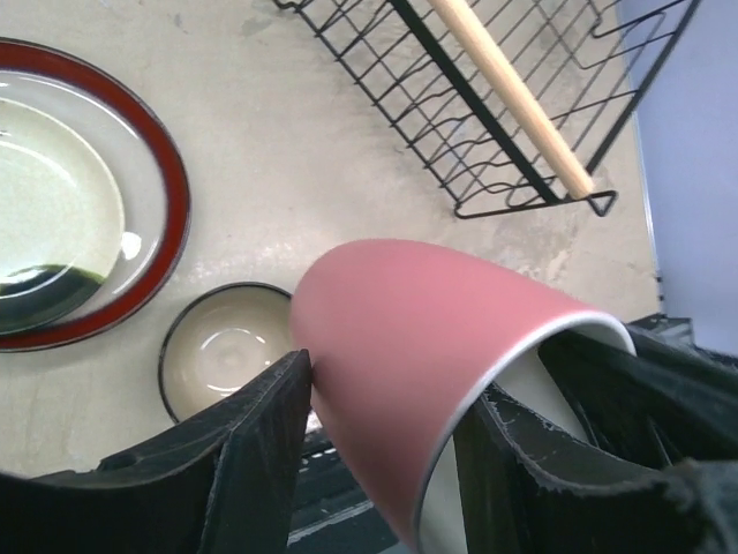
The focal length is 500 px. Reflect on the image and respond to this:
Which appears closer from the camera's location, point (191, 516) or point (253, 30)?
point (191, 516)

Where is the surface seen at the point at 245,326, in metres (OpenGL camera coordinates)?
(-0.104, -0.042, -0.429)

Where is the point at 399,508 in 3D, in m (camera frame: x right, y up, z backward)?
(0.007, -0.051, -0.108)

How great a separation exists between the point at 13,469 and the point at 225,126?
30.1cm

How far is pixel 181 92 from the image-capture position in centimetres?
42.4

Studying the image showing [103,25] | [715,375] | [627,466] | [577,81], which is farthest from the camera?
[577,81]

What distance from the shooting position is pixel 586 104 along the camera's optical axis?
2.200ft

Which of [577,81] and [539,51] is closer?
[539,51]

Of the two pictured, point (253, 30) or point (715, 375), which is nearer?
point (715, 375)

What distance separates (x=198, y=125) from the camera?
429 millimetres

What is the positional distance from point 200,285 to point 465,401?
35.9cm

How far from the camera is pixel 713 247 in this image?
70.4 cm

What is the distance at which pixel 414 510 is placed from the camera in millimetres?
104

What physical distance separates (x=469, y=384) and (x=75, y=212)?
13.48 inches

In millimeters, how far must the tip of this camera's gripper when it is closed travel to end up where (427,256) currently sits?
35

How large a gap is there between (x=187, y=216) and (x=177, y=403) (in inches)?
5.45

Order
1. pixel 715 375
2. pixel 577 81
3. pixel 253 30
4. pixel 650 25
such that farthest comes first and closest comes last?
pixel 650 25
pixel 577 81
pixel 253 30
pixel 715 375

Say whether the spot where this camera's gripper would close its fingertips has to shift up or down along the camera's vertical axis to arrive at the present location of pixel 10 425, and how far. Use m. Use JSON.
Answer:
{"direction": "down", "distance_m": 0.077}

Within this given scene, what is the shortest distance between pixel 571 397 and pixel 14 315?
0.341 m

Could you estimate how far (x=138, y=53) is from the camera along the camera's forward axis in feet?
1.347

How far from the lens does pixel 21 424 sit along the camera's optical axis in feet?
1.185

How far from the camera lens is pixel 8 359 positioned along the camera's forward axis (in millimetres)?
360

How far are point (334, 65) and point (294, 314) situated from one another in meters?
0.387

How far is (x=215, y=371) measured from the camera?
42.2 centimetres

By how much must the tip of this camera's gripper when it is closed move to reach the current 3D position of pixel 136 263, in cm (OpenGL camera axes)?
(-17.3, 3.5, -22.7)

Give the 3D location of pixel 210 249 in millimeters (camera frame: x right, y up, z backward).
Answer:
(-132, 23, -428)

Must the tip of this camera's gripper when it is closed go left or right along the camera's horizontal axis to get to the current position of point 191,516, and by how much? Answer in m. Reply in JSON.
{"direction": "left", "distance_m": 0.027}
